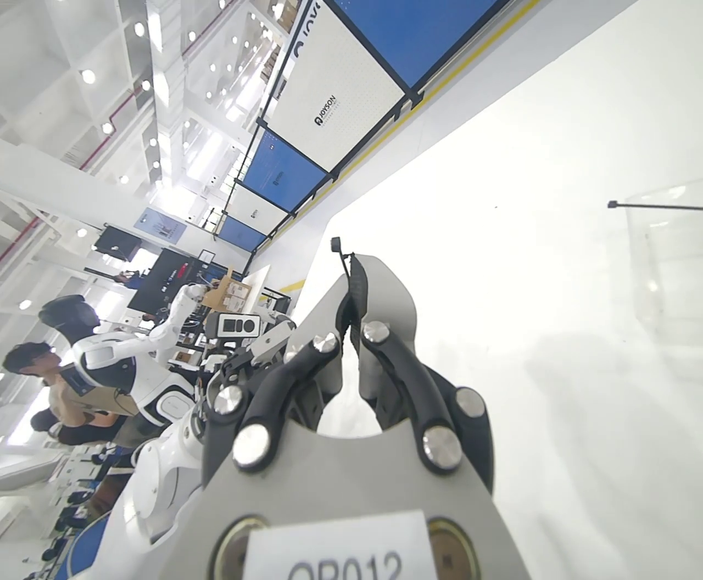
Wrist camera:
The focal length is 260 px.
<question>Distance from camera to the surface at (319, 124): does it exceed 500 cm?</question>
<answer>no</answer>
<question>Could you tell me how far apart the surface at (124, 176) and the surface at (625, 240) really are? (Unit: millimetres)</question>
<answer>6503 mm</answer>
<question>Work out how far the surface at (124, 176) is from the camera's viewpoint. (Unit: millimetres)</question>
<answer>4491 mm</answer>
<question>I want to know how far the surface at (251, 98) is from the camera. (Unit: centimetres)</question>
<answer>489.1 cm</answer>
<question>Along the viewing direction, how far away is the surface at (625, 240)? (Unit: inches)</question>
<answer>7.8 in</answer>
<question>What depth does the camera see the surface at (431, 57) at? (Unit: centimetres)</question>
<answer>193.9 cm</answer>
